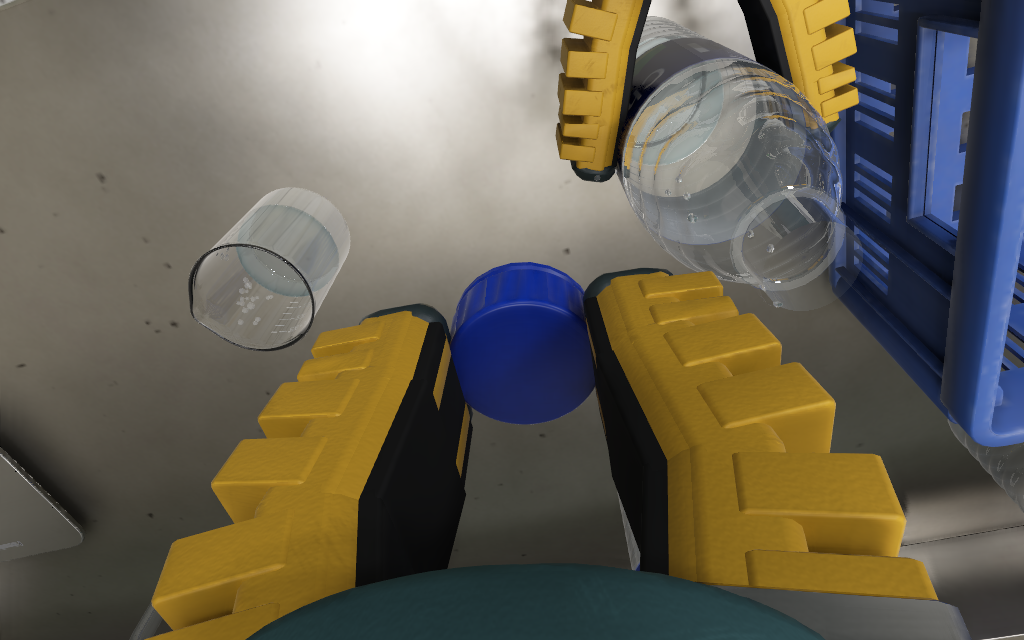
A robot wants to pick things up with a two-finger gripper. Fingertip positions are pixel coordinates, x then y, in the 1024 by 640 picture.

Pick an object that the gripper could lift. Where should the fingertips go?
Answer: [[201, 231], [333, 317]]

